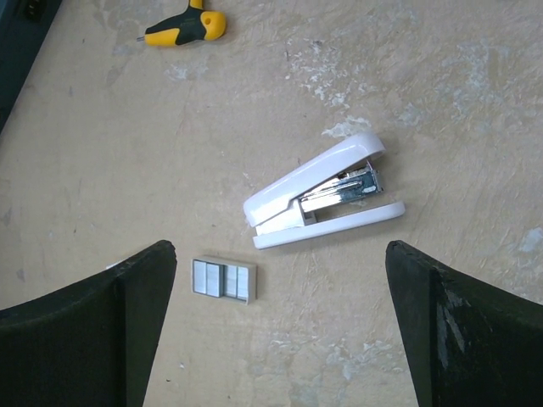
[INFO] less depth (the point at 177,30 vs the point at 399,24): the point at 399,24
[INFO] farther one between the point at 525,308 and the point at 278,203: the point at 278,203
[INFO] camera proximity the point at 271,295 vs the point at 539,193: the point at 539,193
